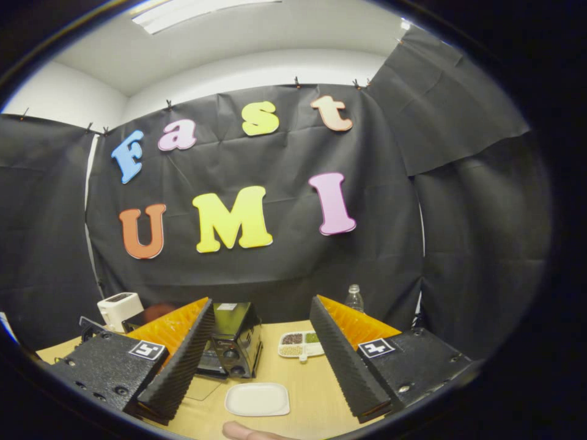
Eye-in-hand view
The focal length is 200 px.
Between point (153, 117) and the oven at (233, 342), the one closer to the camera is the oven at (233, 342).
distance from the oven at (233, 342) to point (153, 233) is roughly 756mm
Measured point to point, point (340, 162) and point (153, 117) are 1131mm apart.
Point (153, 233) appears at a camera distance of 784mm.
